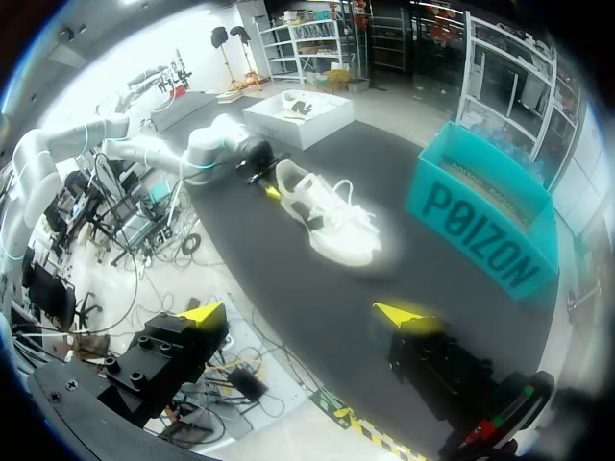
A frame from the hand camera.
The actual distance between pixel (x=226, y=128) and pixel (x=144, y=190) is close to 2113 mm.
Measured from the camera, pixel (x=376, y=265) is 388 mm away.
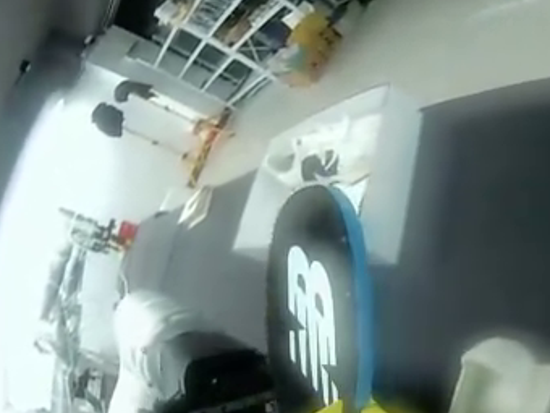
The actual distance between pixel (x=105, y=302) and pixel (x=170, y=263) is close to 2685 mm.
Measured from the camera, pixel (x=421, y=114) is 570 mm away.
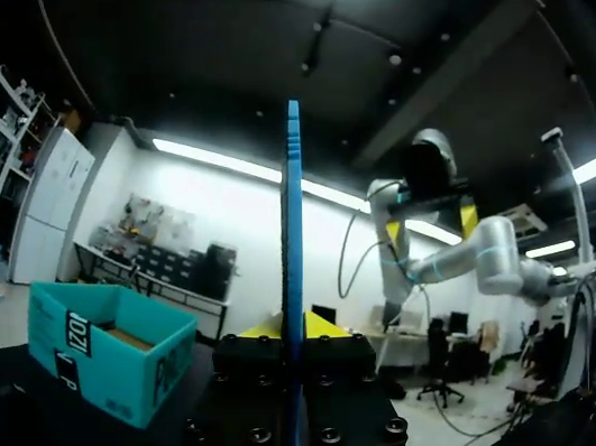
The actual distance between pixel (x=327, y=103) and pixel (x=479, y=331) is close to 4092 mm.
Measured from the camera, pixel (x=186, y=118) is 3081 mm away.
